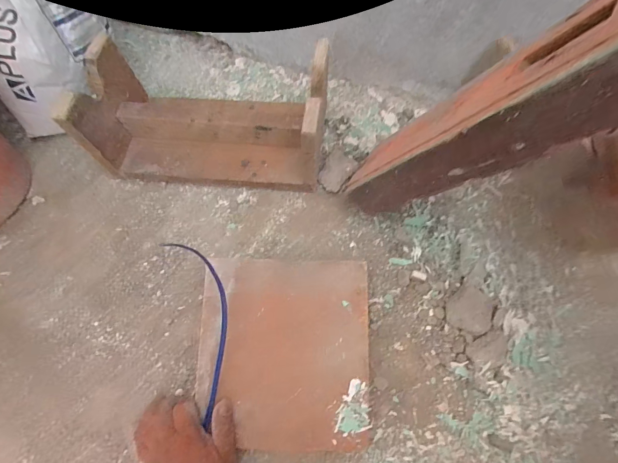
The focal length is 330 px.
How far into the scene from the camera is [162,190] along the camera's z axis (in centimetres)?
56.6

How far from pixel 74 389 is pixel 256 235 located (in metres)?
0.329

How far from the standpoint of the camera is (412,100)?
562 mm

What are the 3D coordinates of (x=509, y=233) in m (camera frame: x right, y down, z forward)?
(0.305, 0.003, 0.502)

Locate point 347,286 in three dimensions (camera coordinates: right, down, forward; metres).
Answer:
(0.052, 0.073, 0.442)

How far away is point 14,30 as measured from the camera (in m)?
0.477

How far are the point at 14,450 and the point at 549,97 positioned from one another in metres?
0.694

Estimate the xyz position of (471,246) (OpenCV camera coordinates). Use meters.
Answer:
(0.227, 0.021, 0.463)

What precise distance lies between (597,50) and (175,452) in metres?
0.525

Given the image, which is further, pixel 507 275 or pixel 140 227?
pixel 140 227

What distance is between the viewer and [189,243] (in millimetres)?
527

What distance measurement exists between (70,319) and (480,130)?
0.585 metres

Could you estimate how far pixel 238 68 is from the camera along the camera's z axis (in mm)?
639

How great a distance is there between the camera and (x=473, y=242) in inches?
18.37

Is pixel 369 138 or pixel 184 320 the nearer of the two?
pixel 184 320

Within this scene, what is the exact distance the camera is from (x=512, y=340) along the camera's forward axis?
16.89 inches

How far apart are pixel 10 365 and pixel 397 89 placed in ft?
2.409

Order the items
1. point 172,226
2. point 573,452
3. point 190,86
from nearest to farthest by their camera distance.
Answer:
point 573,452 → point 172,226 → point 190,86

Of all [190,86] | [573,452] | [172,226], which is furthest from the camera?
[190,86]

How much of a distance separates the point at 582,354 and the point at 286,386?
395 millimetres

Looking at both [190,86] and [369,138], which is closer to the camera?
[369,138]

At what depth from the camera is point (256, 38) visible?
605 mm

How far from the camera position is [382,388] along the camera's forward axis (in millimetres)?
432
